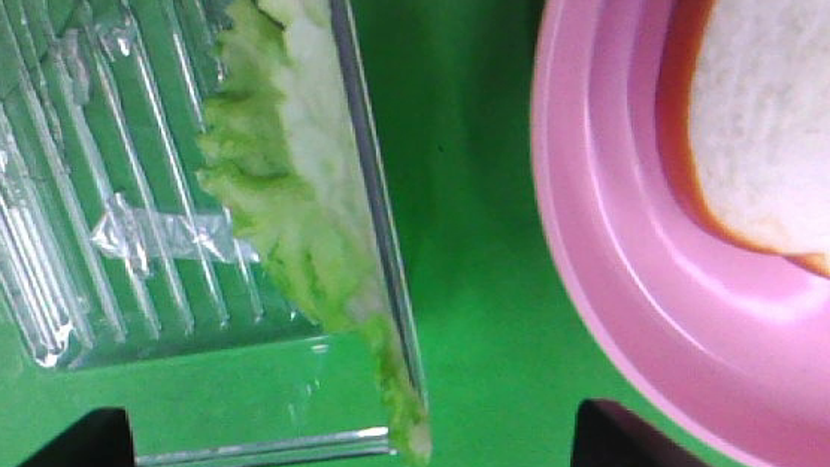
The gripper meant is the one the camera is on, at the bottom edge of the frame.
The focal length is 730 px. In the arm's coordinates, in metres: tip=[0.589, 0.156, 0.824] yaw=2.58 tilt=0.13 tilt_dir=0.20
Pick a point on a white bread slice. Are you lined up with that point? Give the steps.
White bread slice: at (759, 90)
Going straight down, the gripper lands at: (376, 235)
Error right in the picture: about 0.081 m
Error up in the picture: about 0.048 m
Picture right, in the arm's axes = (cos(yaw), sin(yaw)) = (cos(2.58), sin(2.58)) = (-0.846, 0.533)
Picture up, in the arm's axes = (-sin(yaw), cos(yaw)) = (-0.533, -0.846)
Move = error right * picture right + error up * picture up = 0.081 * (-0.846, 0.533) + 0.048 * (-0.533, -0.846) = (-0.094, 0.003) m
Target = tip + move = (0.589, 0.156) + (-0.094, 0.003) = (0.495, 0.159) m
Distance to move = sqrt((-0.094)^2 + 0.003^2) = 0.094 m
Lined up (within 0.02 m)? 0.094 >= 0.02, so no
